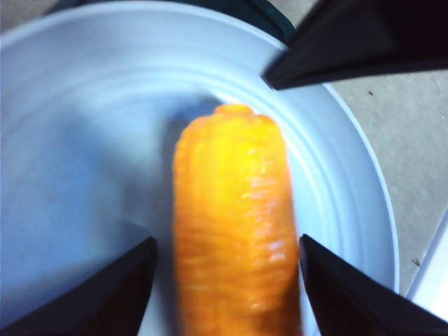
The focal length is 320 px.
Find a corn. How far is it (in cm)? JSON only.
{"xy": [235, 224], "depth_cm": 10.2}
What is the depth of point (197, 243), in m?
0.10
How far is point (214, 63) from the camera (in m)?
0.14
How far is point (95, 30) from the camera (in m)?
0.12
